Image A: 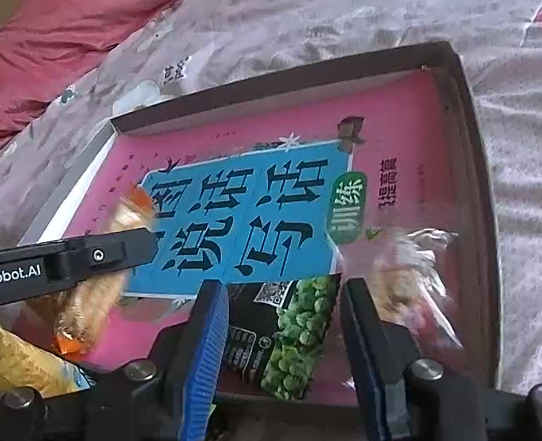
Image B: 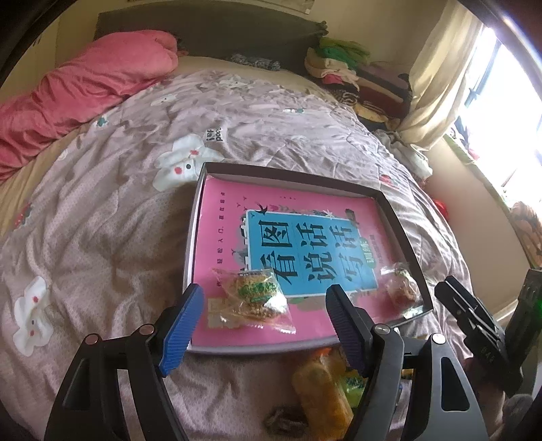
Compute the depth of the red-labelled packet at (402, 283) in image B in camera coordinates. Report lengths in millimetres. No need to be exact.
It's roughly 220 mm from the lens.

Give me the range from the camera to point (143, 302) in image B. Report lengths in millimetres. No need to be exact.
158 mm or so.

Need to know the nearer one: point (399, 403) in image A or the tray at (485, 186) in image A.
The nearer one is point (399, 403) in image A.

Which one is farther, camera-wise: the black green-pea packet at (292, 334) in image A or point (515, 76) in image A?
Point (515, 76) in image A, it's more distant.

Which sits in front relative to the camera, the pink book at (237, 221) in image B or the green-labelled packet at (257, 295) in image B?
The green-labelled packet.

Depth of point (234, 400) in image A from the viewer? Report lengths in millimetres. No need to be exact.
About 133 mm.

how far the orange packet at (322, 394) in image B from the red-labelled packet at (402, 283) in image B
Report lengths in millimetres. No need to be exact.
Straight line: 169 mm.

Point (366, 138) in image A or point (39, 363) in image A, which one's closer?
Point (39, 363) in image A is nearer the lens.

